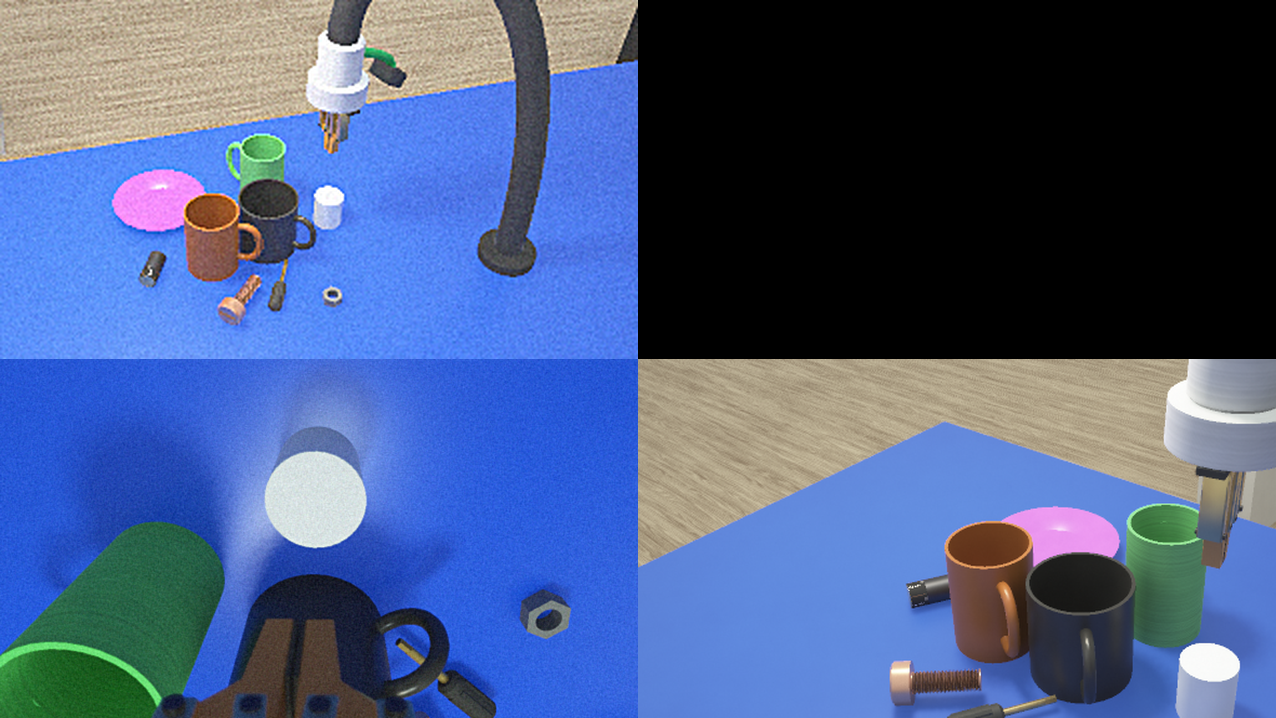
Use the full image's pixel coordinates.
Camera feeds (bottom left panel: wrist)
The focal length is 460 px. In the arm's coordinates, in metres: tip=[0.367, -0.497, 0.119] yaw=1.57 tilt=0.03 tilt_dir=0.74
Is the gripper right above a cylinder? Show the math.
Cylinder: pixel (316, 488)
Spot straight below the gripper: (312, 511)
Error right in the image ≈ 0.002 m
Error up in the image ≈ 0.011 m
Image right, in the arm's axes = (cos(yaw), sin(yaw)) = (cos(1.57), sin(1.57)) = (0.001, 1.000)
Image up, in the arm's axes = (-sin(yaw), cos(yaw)) = (-1.000, 0.001)
Move = error right × image right + error up × image up = 0.002 × (0.001, 1.000) + 0.011 × (-1.000, 0.001) = (-0.011, 0.002) m
Goal = tip + move = (0.367, -0.497) + (-0.011, 0.002) = (0.356, -0.495) m
Distance to move = √((-0.011)² + 0.002²) = 0.011 m
Lined up (within 0.02 m)? 0.011 < 0.02, so yes
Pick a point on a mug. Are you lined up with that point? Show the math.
Mug: pixel (123, 625)
Spot straight below the gripper: (312, 511)
Error right in the image ≈ -0.074 m
Error up in the image ≈ -0.033 m
Image right, in the arm's axes = (cos(yaw), sin(yaw)) = (cos(1.57), sin(1.57)) = (0.001, 1.000)
Image up, in the arm's axes = (-sin(yaw), cos(yaw)) = (-1.000, 0.001)
Move = error right × image right + error up × image up = -0.074 × (0.001, 1.000) + (-0.033) × (-1.000, 0.001) = (0.033, -0.074) m
Goal = tip + move = (0.367, -0.497) + (0.033, -0.074) = (0.400, -0.571) m
Distance to move = √(0.033² + (-0.074)²) = 0.081 m
Lined up (within 0.02 m)? 0.081 ≥ 0.02, so no
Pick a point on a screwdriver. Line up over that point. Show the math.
Screwdriver: pixel (458, 689)
Spot straight below the gripper: (312, 511)
Error right in the image ≈ 0.094 m
Error up in the image ≈ -0.138 m
Image right, in the arm's axes = (cos(yaw), sin(yaw)) = (cos(1.57), sin(1.57)) = (0.001, 1.000)
Image up, in the arm's axes = (-sin(yaw), cos(yaw)) = (-1.000, 0.001)
Move = error right × image right + error up × image up = 0.094 × (0.001, 1.000) + (-0.138) × (-1.000, 0.001) = (0.138, 0.094) m
Goal = tip + move = (0.367, -0.497) + (0.138, 0.094) = (0.505, -0.403) m
Distance to move = √(0.138² + 0.094²) = 0.167 m
Lined up already (within 0.02 m)? 0.167 ≥ 0.02, so no
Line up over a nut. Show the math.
Nut: pixel (550, 619)
Spot straight below the gripper: (312, 511)
Error right in the image ≈ 0.151 m
Error up in the image ≈ -0.091 m
Image right, in the arm's axes = (cos(yaw), sin(yaw)) = (cos(1.57), sin(1.57)) = (0.001, 1.000)
Image up, in the arm's axes = (-sin(yaw), cos(yaw)) = (-1.000, 0.001)
Move = error right × image right + error up × image up = 0.151 × (0.001, 1.000) + (-0.091) × (-1.000, 0.001) = (0.091, 0.151) m
Goal = tip + move = (0.367, -0.497) + (0.091, 0.151) = (0.458, -0.346) m
Distance to move = √(0.091² + 0.151²) = 0.176 m
Lined up already (within 0.02 m)? 0.176 ≥ 0.02, so no
